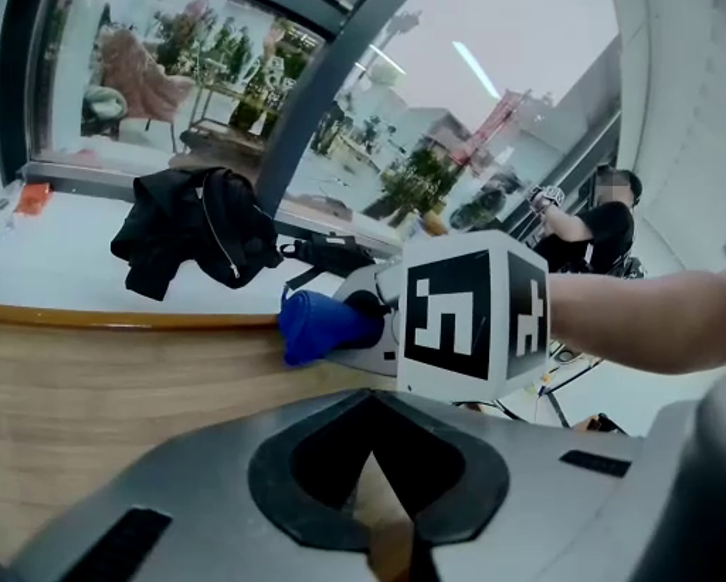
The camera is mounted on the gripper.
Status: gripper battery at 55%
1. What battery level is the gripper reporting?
55%
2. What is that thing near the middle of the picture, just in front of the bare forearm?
It is a white cube-shaped block with black-and-white square patterns on its sides.
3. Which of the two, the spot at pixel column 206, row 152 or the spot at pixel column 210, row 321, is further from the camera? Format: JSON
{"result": "spot at pixel column 206, row 152"}
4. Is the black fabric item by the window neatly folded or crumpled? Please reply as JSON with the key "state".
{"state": "crumpled"}
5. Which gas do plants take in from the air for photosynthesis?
Carbon dioxide
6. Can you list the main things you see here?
Patterned white cube, blue object, black fabric item, windows, wooden surface, person, forearm, grey gripper
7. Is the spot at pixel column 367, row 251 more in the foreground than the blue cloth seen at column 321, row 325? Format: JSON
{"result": false}
